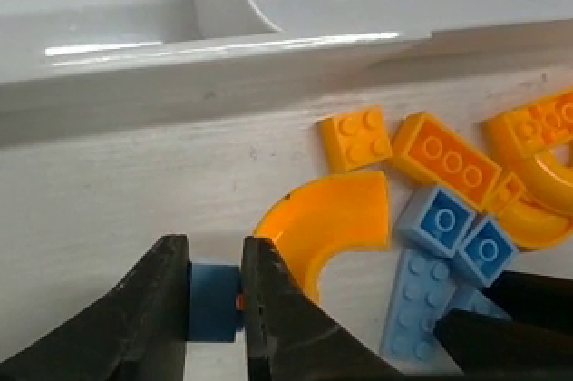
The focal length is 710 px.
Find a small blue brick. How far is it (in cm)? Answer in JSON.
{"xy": [214, 296], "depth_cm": 14.2}
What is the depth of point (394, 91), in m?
0.217
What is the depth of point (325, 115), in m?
0.209
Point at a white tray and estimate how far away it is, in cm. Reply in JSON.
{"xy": [87, 66], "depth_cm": 14.3}
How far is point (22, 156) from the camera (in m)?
0.180
